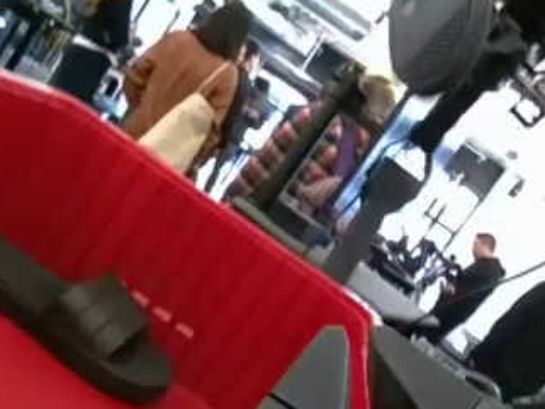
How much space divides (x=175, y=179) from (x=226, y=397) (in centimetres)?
25.4

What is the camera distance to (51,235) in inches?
24.79

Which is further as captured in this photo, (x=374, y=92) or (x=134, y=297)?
(x=374, y=92)

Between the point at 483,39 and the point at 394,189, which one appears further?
the point at 394,189

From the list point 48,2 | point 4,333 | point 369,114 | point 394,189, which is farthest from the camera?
point 48,2

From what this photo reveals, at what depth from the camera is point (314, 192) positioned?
1.336m

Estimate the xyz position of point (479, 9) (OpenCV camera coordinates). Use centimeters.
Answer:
(20.9, -19.6, 55.6)

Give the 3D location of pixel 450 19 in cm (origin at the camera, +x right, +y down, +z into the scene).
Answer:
(18.4, -18.9, 57.0)

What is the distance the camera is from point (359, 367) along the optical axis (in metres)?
0.101

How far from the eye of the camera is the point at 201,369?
621mm

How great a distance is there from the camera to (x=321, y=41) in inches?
212.37

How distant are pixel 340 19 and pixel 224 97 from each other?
2.942m

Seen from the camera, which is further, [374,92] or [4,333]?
[374,92]

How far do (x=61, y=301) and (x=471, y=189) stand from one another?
15.395 feet

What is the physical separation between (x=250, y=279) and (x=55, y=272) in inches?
8.75

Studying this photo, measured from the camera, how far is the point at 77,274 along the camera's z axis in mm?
631

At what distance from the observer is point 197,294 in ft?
2.028

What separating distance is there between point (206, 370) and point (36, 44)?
4224 millimetres

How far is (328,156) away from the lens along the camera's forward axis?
134.1 centimetres

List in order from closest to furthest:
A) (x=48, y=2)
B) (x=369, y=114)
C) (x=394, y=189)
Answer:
(x=394, y=189)
(x=369, y=114)
(x=48, y=2)

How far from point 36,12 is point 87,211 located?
13.407 ft

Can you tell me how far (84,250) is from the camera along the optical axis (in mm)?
628

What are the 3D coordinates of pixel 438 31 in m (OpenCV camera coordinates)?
(0.173, -0.179, 0.575)
